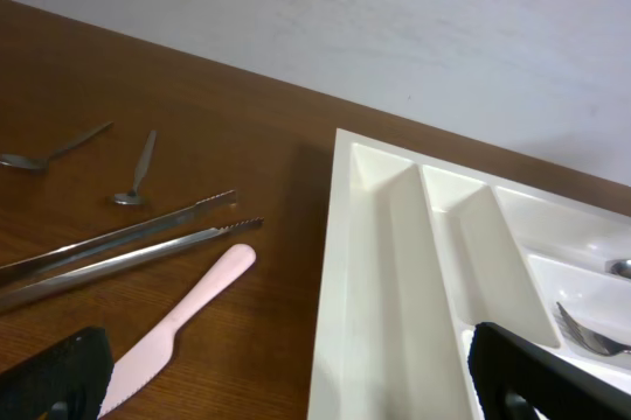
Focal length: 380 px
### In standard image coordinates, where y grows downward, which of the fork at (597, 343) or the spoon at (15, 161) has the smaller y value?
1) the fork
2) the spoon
2) the spoon

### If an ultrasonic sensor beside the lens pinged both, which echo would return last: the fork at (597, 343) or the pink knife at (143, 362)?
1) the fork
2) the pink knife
1) the fork

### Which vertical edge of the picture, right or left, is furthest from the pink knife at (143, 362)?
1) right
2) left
1) right

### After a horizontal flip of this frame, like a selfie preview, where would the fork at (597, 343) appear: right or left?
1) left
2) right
1) left

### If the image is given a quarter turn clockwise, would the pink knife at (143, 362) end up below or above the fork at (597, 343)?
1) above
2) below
1) above

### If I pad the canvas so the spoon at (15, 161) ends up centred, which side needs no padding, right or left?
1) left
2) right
2) right

